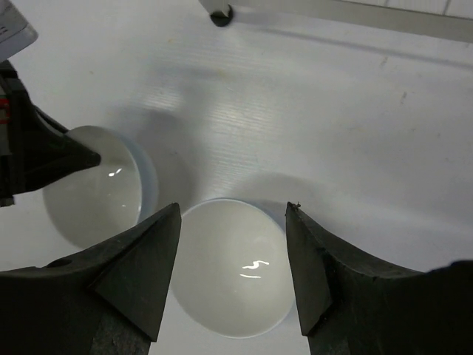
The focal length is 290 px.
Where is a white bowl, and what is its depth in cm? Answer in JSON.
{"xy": [232, 280], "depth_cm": 29.9}
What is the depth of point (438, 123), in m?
0.245
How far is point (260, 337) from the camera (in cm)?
30.2
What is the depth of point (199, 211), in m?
0.248
